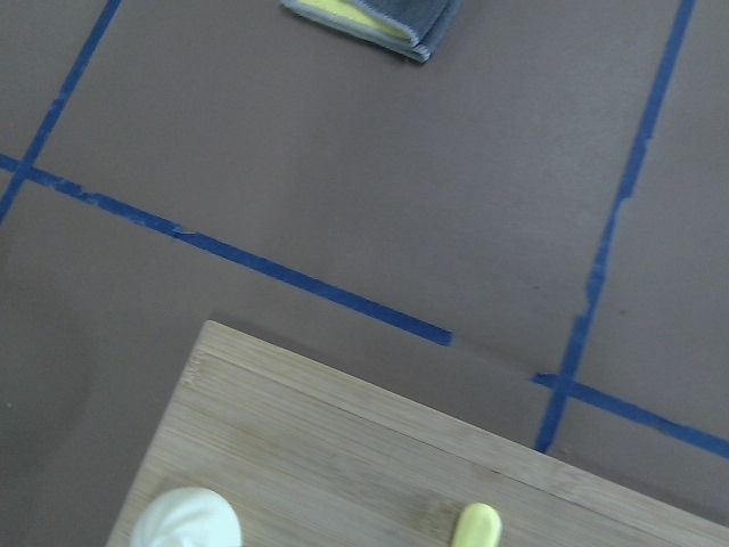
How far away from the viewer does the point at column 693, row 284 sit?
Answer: 13.1 inches
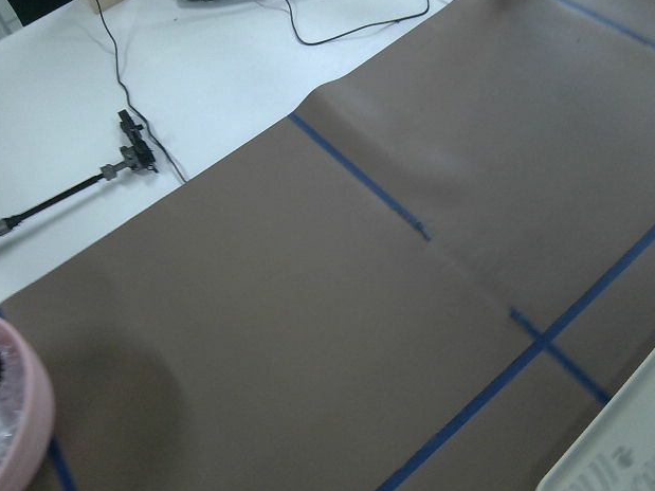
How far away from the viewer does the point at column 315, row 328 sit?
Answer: 18.8 inches
